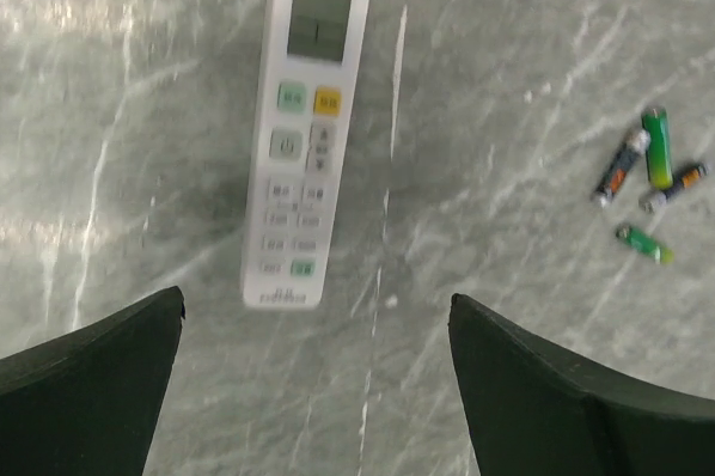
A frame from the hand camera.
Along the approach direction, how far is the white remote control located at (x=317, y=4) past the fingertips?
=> 94 mm.
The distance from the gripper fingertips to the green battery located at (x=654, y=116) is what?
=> 215 mm.
